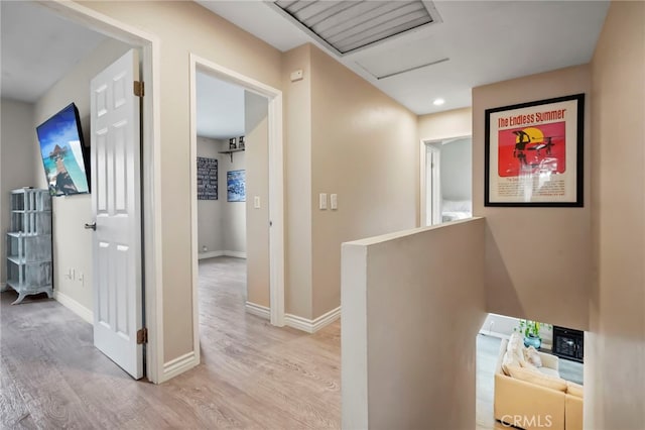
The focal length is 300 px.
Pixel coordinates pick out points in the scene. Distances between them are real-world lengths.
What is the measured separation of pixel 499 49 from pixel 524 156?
3.68 feet

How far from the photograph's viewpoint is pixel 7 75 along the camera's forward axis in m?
3.20

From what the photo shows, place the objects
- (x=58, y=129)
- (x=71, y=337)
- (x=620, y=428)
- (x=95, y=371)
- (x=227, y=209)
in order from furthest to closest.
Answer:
(x=227, y=209) > (x=58, y=129) > (x=71, y=337) > (x=95, y=371) > (x=620, y=428)

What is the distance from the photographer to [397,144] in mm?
3980

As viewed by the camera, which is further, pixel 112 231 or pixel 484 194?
pixel 484 194

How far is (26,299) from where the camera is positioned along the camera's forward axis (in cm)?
349

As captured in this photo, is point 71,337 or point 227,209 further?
point 227,209

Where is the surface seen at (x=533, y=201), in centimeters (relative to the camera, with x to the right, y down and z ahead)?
(212, -14, 303)

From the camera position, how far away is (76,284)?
311 centimetres

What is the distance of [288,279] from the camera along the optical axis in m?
2.69

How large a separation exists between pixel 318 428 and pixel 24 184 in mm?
4856

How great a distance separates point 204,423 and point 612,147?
2.86 metres

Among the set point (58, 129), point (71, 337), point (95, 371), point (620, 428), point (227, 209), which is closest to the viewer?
point (620, 428)

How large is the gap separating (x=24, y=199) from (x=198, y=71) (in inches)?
124

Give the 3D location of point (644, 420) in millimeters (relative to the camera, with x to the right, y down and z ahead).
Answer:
(1326, 845, 1244)

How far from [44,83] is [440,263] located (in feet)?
14.8

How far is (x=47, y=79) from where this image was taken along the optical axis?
3.29 metres

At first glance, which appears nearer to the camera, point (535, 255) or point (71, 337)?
point (71, 337)

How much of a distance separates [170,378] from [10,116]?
431cm

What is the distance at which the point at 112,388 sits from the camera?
5.71 feet

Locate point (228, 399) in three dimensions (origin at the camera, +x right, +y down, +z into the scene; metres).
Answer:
(-0.52, 1.01, 1.66)

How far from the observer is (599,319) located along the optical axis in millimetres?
2332

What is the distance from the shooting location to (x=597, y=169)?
240 cm
